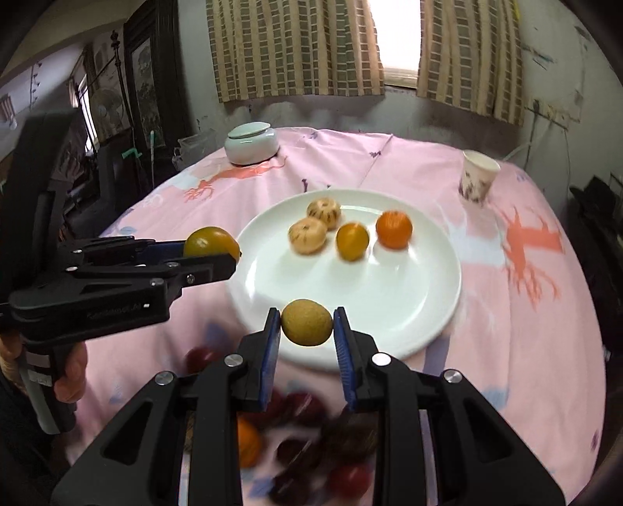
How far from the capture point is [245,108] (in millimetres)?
1186

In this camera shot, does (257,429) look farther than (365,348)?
Yes

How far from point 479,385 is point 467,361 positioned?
1.10 inches

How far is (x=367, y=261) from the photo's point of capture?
27.2cm

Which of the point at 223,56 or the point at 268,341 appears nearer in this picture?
the point at 268,341

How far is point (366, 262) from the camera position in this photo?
10.68 inches

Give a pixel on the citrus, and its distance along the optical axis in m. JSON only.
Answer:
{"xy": [210, 241], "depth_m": 0.163}

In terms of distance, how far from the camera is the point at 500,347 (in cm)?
16.9

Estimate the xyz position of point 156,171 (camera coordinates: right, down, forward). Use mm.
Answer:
(-1159, -634, 1479)

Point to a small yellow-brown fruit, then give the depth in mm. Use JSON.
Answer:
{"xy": [307, 323], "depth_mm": 116}

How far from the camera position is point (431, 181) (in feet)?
1.332

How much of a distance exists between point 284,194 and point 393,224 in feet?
0.710

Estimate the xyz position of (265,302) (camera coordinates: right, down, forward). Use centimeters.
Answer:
(-4.5, 5.0, 24.2)

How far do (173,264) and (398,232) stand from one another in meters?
0.232

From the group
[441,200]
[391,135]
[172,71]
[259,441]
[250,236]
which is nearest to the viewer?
[259,441]

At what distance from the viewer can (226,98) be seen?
1.109 meters

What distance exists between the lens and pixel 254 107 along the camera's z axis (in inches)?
45.89

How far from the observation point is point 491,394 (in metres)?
0.140

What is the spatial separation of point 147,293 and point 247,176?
44.3 centimetres
